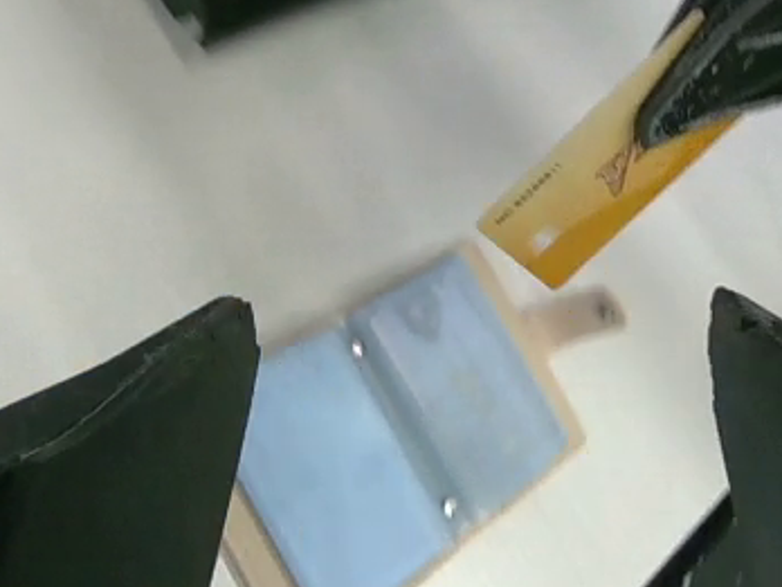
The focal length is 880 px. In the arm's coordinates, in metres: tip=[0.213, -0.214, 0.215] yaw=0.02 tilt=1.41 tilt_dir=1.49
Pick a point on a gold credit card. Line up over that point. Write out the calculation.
Gold credit card: at (587, 190)
Where the gripper would land: (194, 502)
Error right in the picture ≈ 0.072 m
Error up in the picture ≈ 0.076 m
Picture right, in the arm's axes = (cos(yaw), sin(yaw)) = (cos(0.02), sin(0.02)) = (1.000, 0.020)
Picture up, in the arm's axes = (-sin(yaw), cos(yaw)) = (-0.020, 1.000)
Move = error right * picture right + error up * picture up = 0.072 * (1.000, 0.020) + 0.076 * (-0.020, 1.000) = (0.070, 0.077) m
Goal = tip + move = (0.213, -0.214) + (0.070, 0.077) = (0.283, -0.137) m
Length of the move = sqrt(0.070^2 + 0.077^2) = 0.104 m
Lined up to begin with (within 0.02 m)? 0.104 >= 0.02, so no
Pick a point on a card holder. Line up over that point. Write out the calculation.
Card holder: at (403, 426)
Where the gripper would land: (194, 502)
Error right in the picture ≈ 0.075 m
Error up in the picture ≈ 0.036 m
Picture right, in the arm's axes = (cos(yaw), sin(yaw)) = (cos(0.02), sin(0.02)) = (1.000, 0.020)
Picture up, in the arm's axes = (-sin(yaw), cos(yaw)) = (-0.020, 1.000)
Move = error right * picture right + error up * picture up = 0.075 * (1.000, 0.020) + 0.036 * (-0.020, 1.000) = (0.074, 0.037) m
Goal = tip + move = (0.213, -0.214) + (0.074, 0.037) = (0.287, -0.177) m
Length of the move = sqrt(0.074^2 + 0.037^2) = 0.083 m
Lined up to begin with (within 0.02 m)? 0.083 >= 0.02, so no
